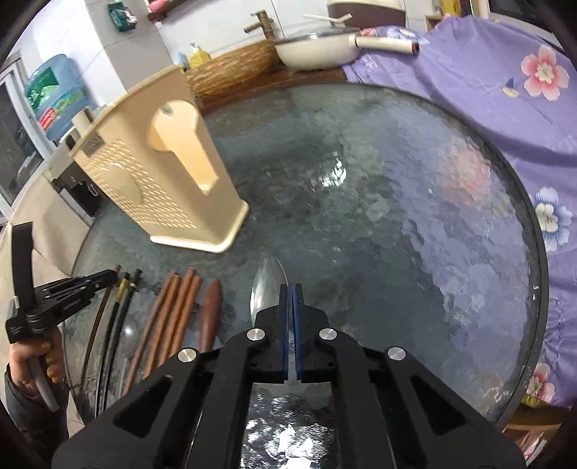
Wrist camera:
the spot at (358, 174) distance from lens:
21 cm
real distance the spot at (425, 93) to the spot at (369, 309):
56 cm
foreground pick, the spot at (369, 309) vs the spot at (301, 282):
the spot at (369, 309)
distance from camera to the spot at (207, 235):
19 cm
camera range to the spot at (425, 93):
39 cm
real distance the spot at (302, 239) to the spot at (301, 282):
4 cm
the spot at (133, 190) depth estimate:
15 cm
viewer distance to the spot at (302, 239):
18 cm
